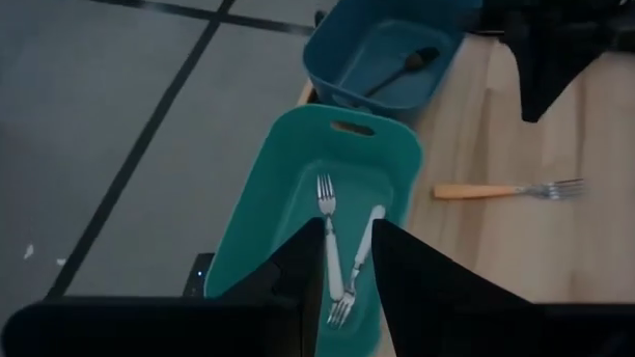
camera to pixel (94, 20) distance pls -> about 2.05 m
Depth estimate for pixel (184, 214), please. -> about 1.45 m
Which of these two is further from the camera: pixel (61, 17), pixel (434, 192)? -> pixel (61, 17)
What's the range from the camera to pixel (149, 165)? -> about 1.57 m
